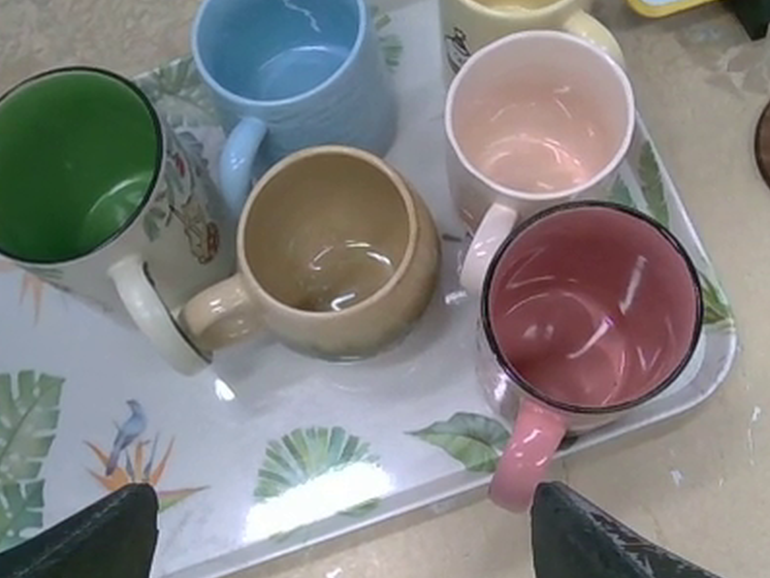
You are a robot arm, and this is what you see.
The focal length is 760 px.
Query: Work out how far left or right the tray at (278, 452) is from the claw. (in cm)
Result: Left: 5.0cm.
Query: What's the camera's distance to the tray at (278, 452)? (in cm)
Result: 42.1cm.
